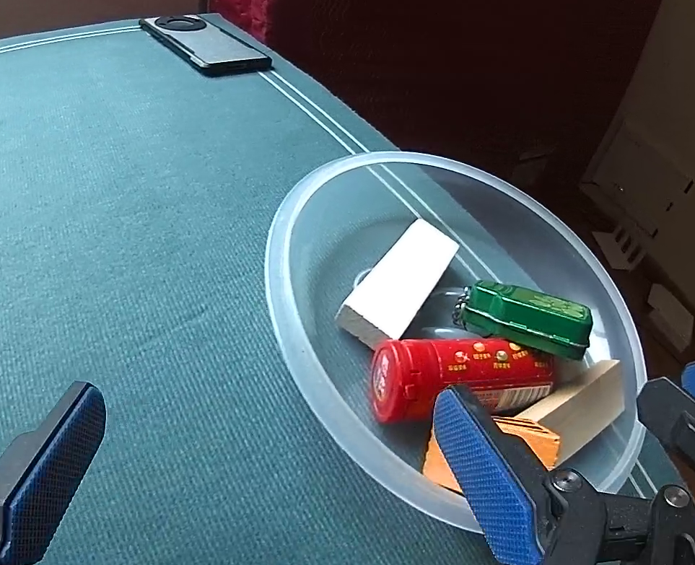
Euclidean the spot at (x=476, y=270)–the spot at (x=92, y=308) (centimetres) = 22.1
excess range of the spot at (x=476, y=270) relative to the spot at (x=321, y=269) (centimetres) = 4.1
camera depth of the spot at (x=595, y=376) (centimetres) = 20.0
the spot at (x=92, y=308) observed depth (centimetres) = 17.5
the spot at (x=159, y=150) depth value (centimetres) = 26.0
